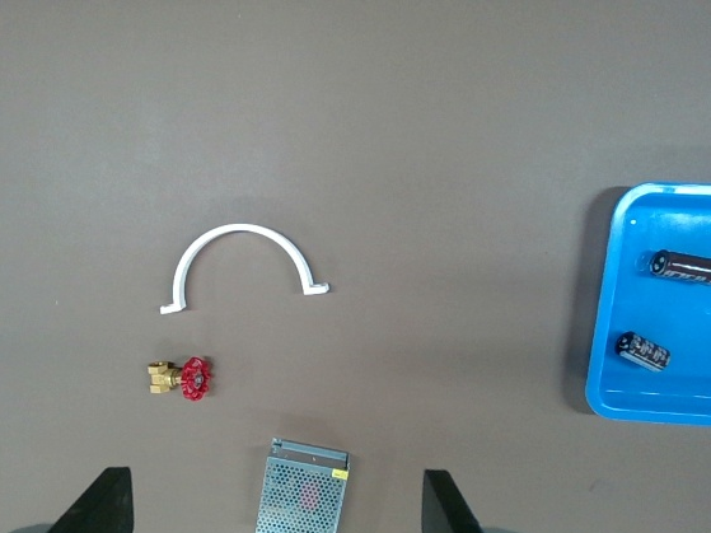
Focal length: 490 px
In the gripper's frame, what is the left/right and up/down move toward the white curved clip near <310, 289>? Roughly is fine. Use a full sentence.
You point straight at the white curved clip near <310, 289> after moving 13 mm right and 51 mm up.
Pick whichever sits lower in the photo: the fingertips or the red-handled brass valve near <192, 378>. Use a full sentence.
In the photo, the fingertips appear lower than the red-handled brass valve near <192, 378>.
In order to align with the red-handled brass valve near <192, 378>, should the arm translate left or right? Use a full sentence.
From the hand's current position, the red-handled brass valve near <192, 378> is to the left.
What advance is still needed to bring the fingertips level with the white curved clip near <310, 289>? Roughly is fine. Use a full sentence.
Along where the gripper points, the separation between its tips and the white curved clip near <310, 289> is 406 mm.
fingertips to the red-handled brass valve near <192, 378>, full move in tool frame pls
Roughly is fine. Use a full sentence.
The fingertips will meet the red-handled brass valve near <192, 378> after a gripper-frame move of 125 mm left, 53 mm down and 408 mm forward.
